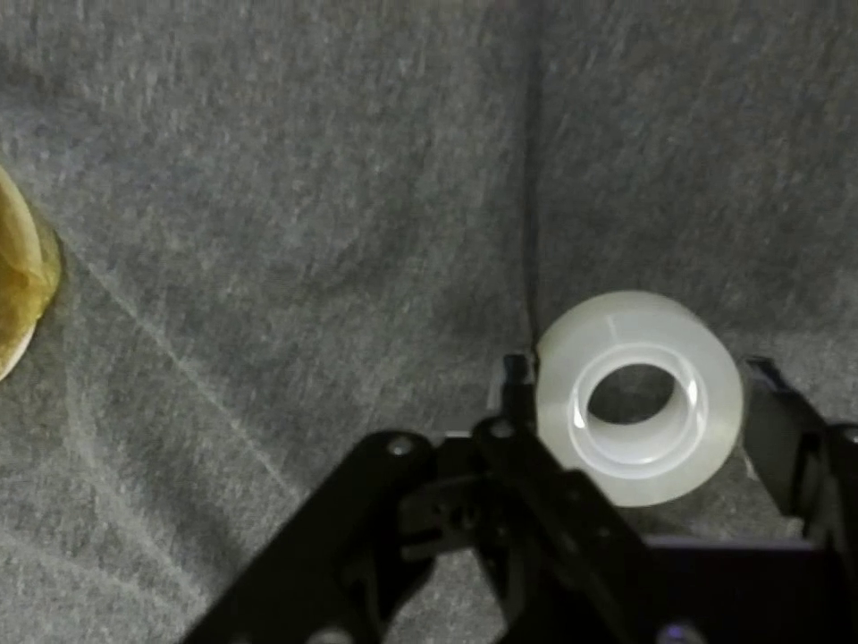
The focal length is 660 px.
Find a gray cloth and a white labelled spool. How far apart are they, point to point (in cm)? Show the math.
Gray cloth: pixel (815, 164), depth ≈ 16.4 cm
White labelled spool: pixel (649, 459), depth ≈ 18.5 cm
Offset across the image ≈ 8.7 cm
Depth offset = 18.5 - 16.4 = 2.1 cm
Total distance = √(offset across the image² + depth offset²) = √(8.7² + 2.1²) = 8.9 cm
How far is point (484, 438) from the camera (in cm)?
12.2
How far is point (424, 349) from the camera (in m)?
0.183
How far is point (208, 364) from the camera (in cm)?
18.6
